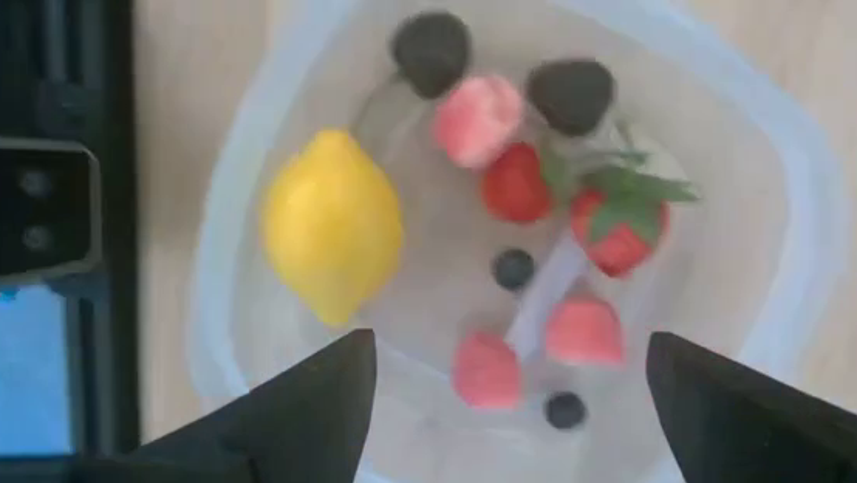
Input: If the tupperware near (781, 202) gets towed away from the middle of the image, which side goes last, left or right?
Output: left
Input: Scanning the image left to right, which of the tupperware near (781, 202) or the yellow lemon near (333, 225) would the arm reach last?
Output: the tupperware
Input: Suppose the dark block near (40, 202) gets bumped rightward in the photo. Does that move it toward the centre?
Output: yes
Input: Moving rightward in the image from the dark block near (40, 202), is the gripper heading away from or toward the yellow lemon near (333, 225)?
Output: toward
